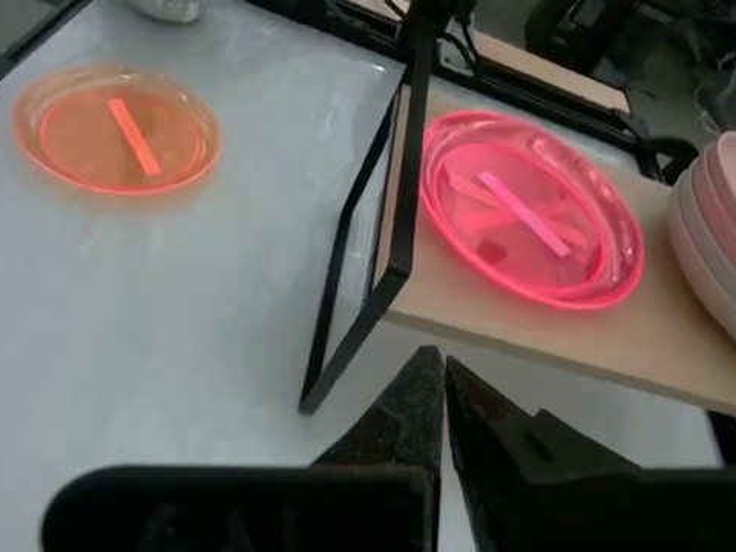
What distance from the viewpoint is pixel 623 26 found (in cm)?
248.2

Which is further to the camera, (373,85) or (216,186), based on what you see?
(373,85)

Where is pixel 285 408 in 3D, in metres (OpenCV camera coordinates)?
(-0.056, 0.091, 0.342)

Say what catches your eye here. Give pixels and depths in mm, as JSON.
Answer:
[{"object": "orange plate", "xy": [117, 131], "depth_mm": 427}]

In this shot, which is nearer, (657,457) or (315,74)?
(657,457)

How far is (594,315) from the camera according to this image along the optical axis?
275 millimetres

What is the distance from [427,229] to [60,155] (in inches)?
12.07

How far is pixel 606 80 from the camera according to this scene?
2721 millimetres

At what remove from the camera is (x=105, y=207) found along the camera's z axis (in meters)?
0.39

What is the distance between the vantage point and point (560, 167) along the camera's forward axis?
0.33 m

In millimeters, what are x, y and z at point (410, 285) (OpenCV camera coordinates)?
(21, 5, 245)

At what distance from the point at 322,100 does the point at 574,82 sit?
457mm

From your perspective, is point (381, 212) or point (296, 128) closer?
point (381, 212)

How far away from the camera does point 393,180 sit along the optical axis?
278 millimetres

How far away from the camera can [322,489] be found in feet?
0.12

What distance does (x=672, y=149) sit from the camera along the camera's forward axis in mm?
694

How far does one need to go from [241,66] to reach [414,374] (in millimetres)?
532

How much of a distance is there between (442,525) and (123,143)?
15.23 inches
